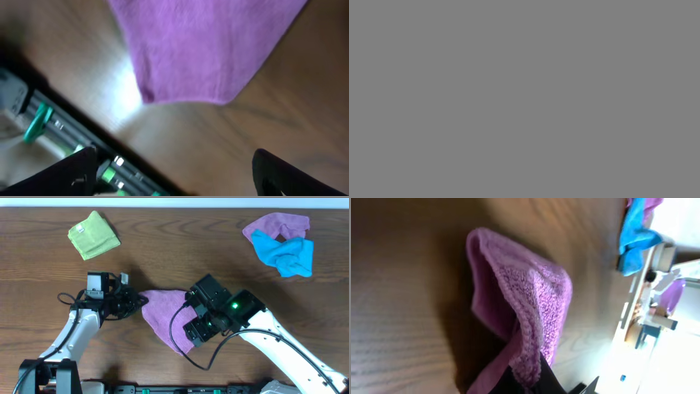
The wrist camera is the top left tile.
(1) quick one: wrist camera frame, up or down for the fingers to point at the cloth @ (x=202, y=49)
[a] down [b] up
Solution: [b]
(2) Left of the end effector or right of it, where's the cloth @ (x=202, y=49)?
[a] left [b] right
Solution: [b]
(3) How much do the fingers need to go left or right to get in line with the rail @ (x=60, y=131)?
[a] 193 millimetres right [b] 193 millimetres left
Solution: [b]
(4) What advance is still needed to bring the fingertips level with the cloth @ (x=202, y=49)?
[a] 112 millimetres [b] 163 millimetres [c] 340 millimetres [d] 235 millimetres
Solution: [b]
